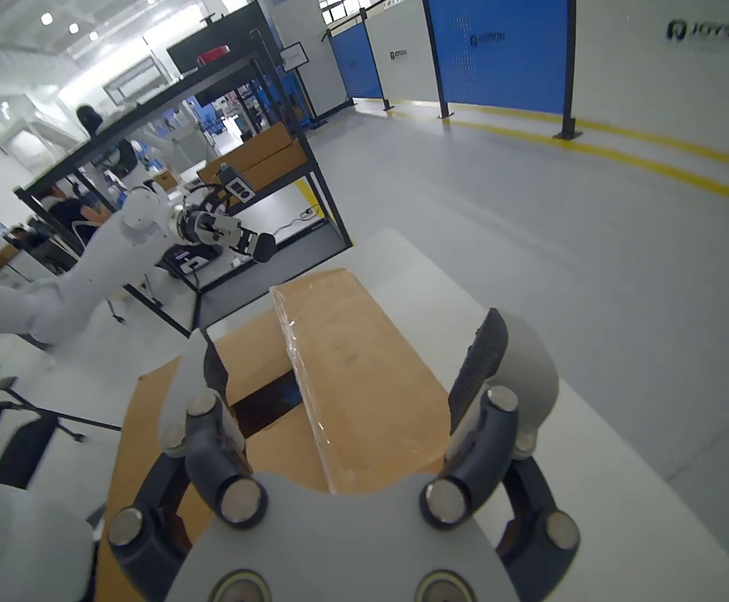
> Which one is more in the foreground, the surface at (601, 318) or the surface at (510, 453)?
surface at (510, 453)
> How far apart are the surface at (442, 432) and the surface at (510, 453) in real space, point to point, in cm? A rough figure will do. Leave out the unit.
15
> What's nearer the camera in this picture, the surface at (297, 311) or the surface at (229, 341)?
surface at (297, 311)
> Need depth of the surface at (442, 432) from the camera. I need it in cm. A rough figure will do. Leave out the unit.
20
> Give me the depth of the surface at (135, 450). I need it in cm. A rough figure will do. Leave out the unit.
30
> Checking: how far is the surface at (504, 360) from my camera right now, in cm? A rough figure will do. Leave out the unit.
8
